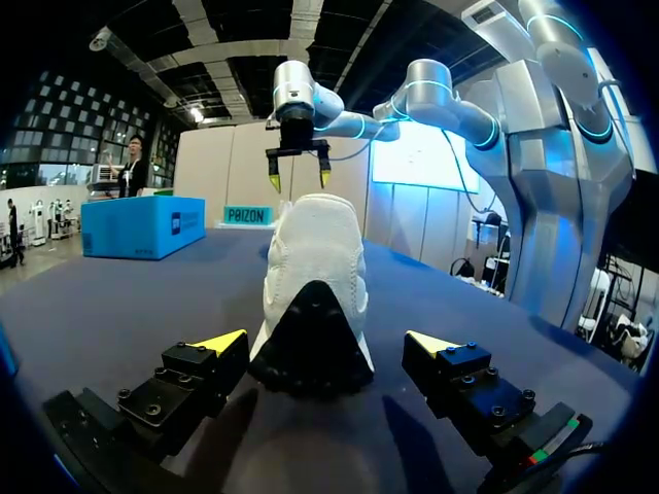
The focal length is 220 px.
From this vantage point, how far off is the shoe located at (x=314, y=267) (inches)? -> 4.3 in
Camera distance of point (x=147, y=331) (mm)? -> 146 mm
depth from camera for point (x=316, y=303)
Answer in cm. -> 10.5 cm
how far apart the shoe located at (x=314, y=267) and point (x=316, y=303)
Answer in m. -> 0.018 m
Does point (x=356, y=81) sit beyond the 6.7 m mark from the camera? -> no
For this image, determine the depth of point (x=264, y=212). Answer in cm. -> 174.5 cm
